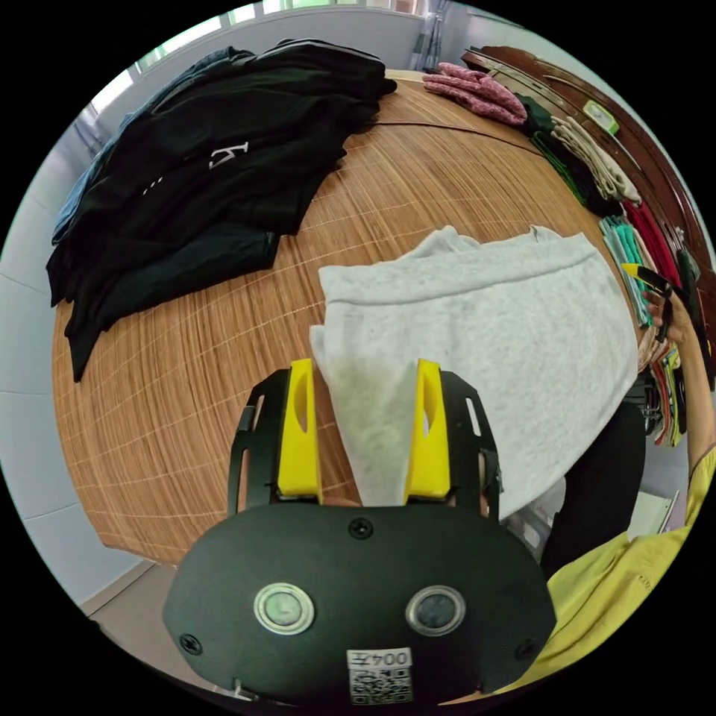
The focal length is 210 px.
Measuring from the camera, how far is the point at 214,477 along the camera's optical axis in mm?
279

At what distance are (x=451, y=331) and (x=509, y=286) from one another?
15.7cm

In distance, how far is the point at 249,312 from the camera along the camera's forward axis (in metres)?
0.309

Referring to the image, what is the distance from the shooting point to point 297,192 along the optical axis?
306 mm

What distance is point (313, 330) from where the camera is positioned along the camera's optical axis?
10.82 inches

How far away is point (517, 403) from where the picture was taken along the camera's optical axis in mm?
270

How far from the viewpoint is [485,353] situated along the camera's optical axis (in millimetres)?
282

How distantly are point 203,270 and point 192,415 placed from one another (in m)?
0.248

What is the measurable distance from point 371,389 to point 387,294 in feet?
0.415

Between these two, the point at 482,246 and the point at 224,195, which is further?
the point at 482,246

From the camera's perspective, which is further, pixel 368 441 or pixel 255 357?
pixel 255 357

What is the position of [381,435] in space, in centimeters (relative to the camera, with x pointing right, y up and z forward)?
(2.7, -8.5, 24.4)

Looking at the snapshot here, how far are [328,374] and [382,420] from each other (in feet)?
0.277

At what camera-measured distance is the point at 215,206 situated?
249 mm

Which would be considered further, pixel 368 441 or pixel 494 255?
pixel 494 255

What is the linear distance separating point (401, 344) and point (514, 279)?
0.265 m

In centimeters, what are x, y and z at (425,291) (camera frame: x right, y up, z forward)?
(9.6, 10.6, 28.5)

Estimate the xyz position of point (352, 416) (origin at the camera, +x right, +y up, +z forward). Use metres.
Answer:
(-0.008, -0.060, 0.239)

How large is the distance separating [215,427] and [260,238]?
0.318m

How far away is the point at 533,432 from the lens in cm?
26.5

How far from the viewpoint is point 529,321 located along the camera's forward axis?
0.941 feet
